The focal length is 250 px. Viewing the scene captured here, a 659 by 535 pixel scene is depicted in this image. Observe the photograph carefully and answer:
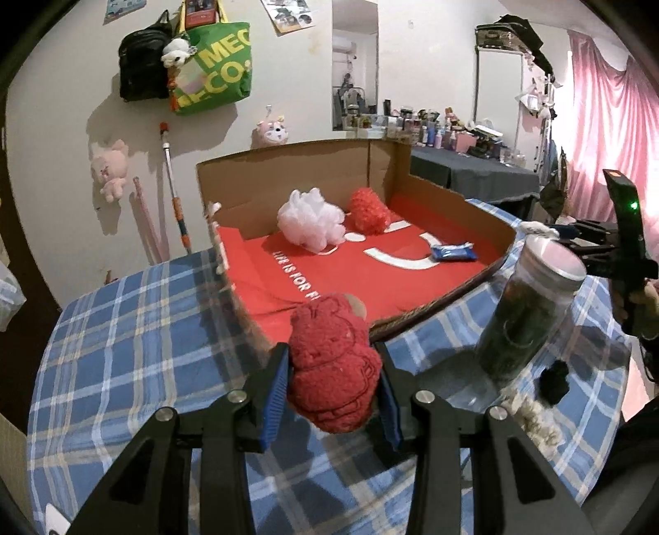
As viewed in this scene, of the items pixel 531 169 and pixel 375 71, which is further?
pixel 531 169

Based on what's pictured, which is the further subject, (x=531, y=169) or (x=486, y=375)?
(x=531, y=169)

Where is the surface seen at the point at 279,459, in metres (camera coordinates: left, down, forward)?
(0.036, 0.123, 0.145)

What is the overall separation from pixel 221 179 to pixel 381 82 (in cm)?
134.2

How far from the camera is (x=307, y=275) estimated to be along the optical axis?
1.008 feet

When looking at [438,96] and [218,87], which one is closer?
[218,87]

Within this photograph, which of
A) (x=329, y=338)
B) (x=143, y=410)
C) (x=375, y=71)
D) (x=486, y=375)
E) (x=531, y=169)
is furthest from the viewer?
(x=531, y=169)

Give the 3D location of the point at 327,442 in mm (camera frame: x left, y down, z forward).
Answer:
(2, 113, 157)

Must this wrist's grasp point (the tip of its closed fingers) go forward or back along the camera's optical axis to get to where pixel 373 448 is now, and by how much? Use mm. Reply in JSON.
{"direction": "forward", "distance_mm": 22}

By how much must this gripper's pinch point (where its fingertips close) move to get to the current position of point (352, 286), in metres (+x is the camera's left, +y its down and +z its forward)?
(-0.026, -0.034, 0.158)

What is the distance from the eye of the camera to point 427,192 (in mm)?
403

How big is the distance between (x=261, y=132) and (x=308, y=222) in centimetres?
90.8

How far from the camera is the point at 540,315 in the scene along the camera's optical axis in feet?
0.43

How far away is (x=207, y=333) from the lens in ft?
0.77

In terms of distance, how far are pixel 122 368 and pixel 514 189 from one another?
5.442 ft

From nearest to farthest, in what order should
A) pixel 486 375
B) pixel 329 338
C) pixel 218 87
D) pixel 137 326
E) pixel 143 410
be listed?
pixel 329 338 < pixel 486 375 < pixel 143 410 < pixel 137 326 < pixel 218 87

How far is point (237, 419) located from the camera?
69mm

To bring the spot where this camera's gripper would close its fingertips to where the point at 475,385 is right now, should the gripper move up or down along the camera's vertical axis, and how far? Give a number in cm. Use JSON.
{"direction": "down", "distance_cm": 2.4}

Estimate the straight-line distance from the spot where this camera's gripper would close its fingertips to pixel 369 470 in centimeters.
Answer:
9.7

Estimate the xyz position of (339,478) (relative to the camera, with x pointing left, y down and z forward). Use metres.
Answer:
(-0.006, 0.131, 0.135)

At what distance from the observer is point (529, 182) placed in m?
1.15

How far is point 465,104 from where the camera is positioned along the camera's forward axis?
138.7 centimetres

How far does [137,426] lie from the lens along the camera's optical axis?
13.8cm

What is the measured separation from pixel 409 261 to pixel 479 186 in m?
0.84

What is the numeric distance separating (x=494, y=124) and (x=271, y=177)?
2.02 metres

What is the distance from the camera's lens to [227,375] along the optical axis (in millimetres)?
198

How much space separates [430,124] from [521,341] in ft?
4.98
